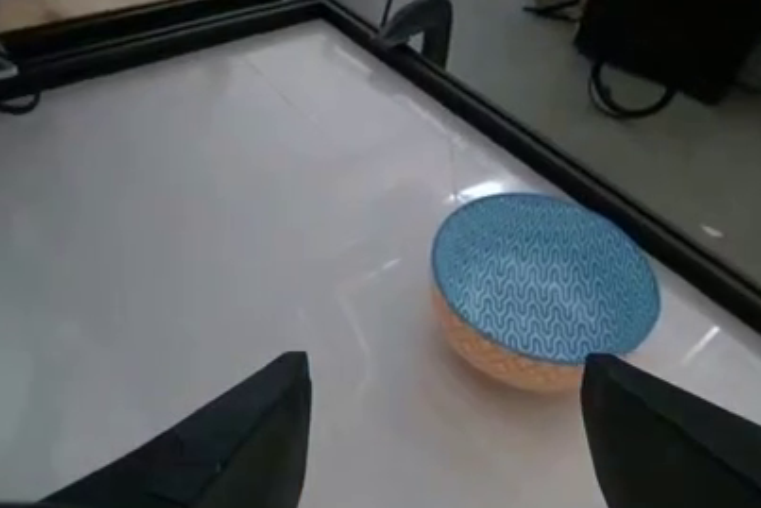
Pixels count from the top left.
Q: Say how far the tool tip is from the blue bowl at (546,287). Round it.
A: 25 cm
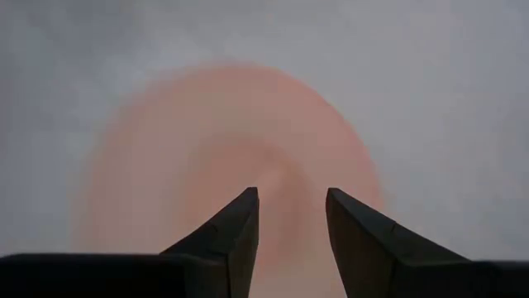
Q: Say how far the tool tip is from the salmon bowl at (231,157). Round it.
A: 11 cm
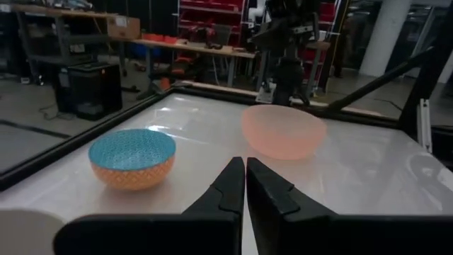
Q: Say how far the tool tip is from the blue bowl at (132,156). Round it.
A: 33 cm
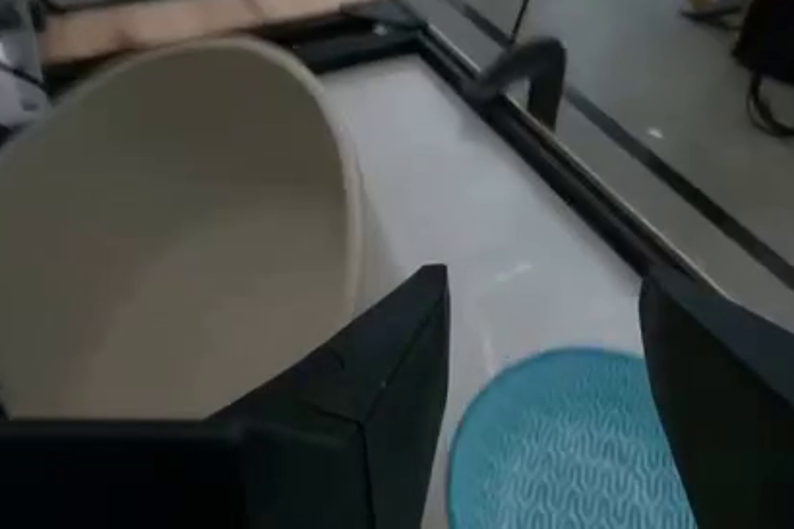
Q: Say how far the tool tip is from the blue bowl at (566,442). Round it.
A: 18 cm
